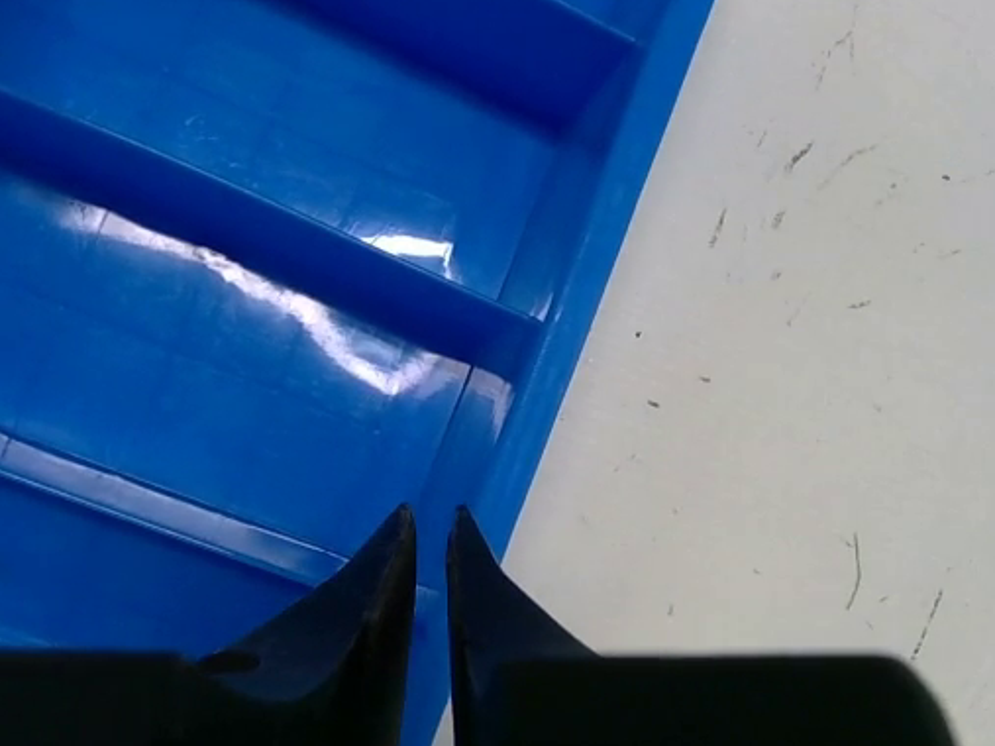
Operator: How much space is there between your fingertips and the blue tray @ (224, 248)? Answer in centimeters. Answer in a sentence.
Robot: The distance from the fingertips to the blue tray @ (224, 248) is 13.3 cm.
